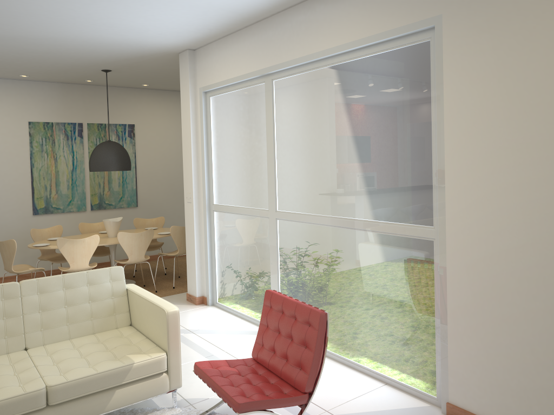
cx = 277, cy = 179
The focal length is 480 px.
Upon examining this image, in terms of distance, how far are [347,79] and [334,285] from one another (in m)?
1.78

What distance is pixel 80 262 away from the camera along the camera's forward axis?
6114 millimetres

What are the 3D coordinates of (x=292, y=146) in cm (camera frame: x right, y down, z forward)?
(15, -32, 459)

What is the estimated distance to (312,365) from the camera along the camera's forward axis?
2972 millimetres

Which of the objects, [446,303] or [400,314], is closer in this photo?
[446,303]

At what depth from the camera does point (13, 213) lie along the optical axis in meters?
7.55

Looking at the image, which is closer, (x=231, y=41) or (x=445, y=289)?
(x=445, y=289)

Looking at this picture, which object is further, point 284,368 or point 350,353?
point 350,353

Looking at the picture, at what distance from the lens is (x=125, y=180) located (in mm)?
8587

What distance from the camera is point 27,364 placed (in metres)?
3.23

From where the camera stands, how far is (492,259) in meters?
2.95

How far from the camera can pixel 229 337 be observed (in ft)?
15.9

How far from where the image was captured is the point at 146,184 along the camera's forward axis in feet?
29.0

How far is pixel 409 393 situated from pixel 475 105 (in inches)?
85.0

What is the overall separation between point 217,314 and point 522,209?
3.81 metres

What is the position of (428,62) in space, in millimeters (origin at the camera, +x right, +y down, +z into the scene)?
(1054, -815, 3338)

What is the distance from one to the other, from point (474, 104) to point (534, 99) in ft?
1.19

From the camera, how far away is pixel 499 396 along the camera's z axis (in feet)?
9.71

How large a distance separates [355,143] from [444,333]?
158 centimetres

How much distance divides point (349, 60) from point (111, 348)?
2892mm

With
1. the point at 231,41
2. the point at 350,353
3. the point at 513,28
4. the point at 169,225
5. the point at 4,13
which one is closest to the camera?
the point at 513,28

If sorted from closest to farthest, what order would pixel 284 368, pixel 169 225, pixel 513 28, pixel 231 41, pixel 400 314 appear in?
1. pixel 513 28
2. pixel 284 368
3. pixel 400 314
4. pixel 231 41
5. pixel 169 225

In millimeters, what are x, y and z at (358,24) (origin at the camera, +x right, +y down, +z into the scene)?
(642, -1213, 3751)
